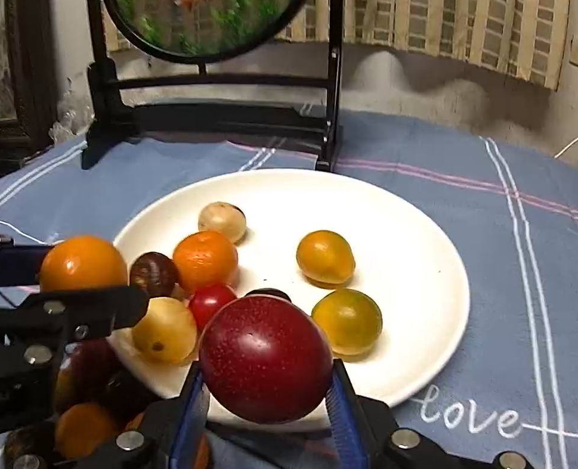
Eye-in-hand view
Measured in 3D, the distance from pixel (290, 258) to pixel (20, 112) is 60.7 in.
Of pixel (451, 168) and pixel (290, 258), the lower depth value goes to pixel (290, 258).
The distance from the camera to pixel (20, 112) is 46.6 in.
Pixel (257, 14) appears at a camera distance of 14.9 in.
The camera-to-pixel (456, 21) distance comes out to 30.0 in.
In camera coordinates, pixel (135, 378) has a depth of 6.6 in.
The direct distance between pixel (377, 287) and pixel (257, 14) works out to 13.3 in.
